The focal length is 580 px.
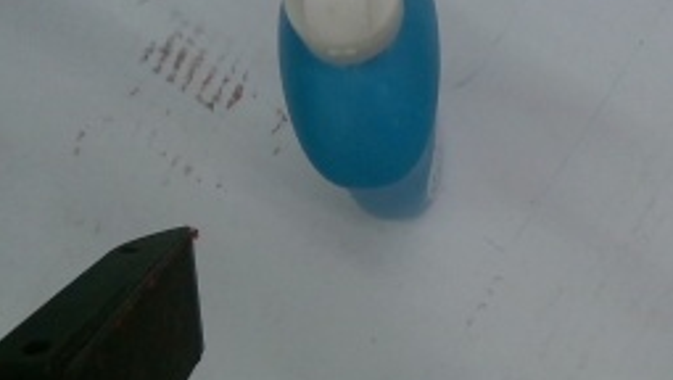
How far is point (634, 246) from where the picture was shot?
31.1cm

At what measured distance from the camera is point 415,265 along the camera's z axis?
0.333 m

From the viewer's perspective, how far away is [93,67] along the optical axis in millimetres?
390

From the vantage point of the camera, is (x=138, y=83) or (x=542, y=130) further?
(x=138, y=83)

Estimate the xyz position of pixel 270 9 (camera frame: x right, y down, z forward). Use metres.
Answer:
(-0.040, -0.113, 0.372)

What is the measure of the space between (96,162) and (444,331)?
0.797 ft

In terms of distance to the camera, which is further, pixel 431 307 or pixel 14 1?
pixel 14 1

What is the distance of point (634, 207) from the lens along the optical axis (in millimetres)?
313

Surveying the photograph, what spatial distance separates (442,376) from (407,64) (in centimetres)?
20.9

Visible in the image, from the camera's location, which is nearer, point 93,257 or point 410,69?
point 410,69

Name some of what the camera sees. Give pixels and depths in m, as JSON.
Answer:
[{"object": "blue bottle", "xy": [362, 75], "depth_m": 0.174}]

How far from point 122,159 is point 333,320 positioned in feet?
0.555

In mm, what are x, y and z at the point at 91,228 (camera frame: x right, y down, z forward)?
(-154, 25, 376)

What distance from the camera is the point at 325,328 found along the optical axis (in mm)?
339

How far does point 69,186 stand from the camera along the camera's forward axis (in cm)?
38.2

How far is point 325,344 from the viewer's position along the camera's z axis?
33.7 cm

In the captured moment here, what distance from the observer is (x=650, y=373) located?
0.300 metres

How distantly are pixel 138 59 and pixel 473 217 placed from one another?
235 mm
